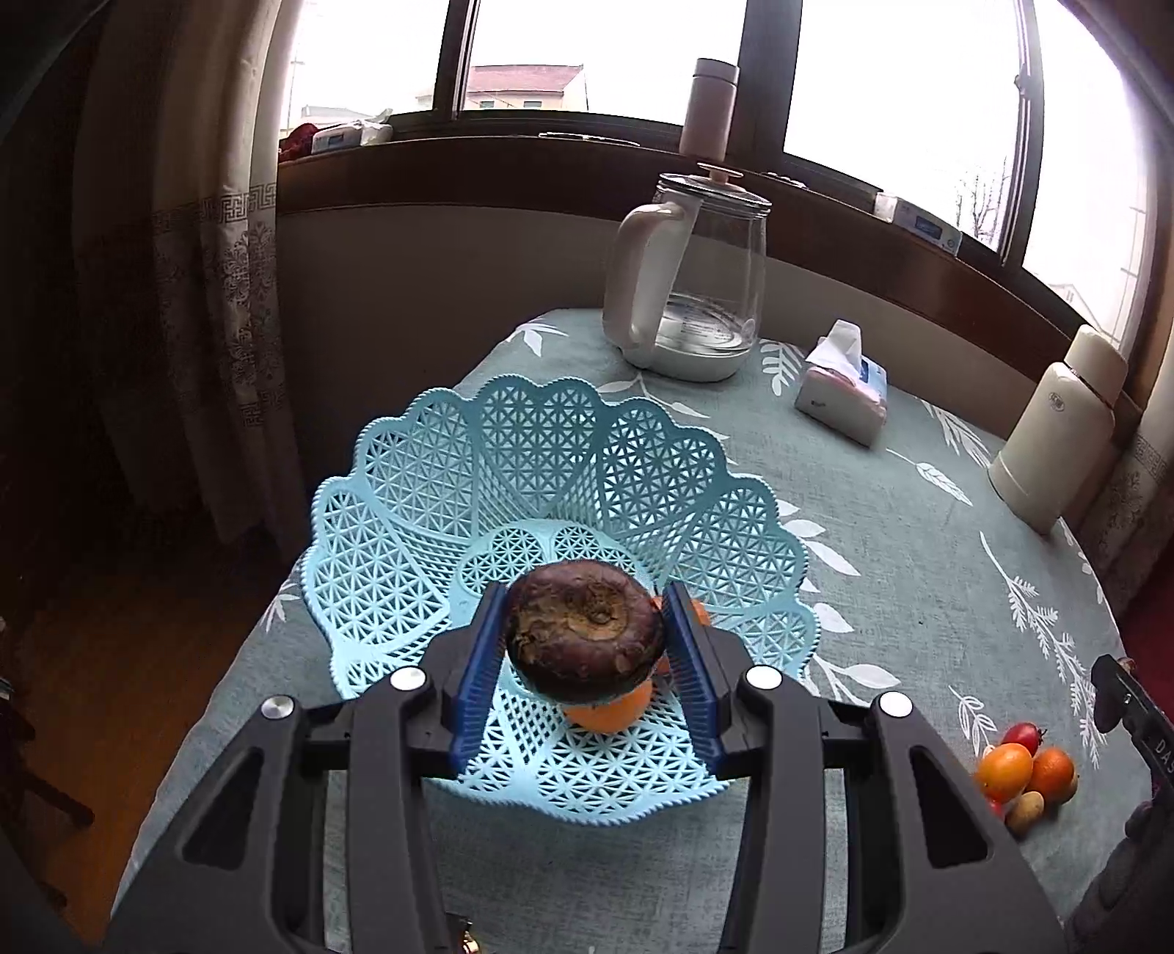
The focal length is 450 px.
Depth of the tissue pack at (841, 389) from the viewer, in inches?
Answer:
14.7 inches.
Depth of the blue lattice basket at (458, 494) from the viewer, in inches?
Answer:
9.1 inches.
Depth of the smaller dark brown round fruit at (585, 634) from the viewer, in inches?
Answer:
4.0 inches.
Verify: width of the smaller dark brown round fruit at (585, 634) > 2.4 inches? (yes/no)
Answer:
No.
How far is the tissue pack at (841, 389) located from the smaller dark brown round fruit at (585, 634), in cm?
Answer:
38.8 centimetres.
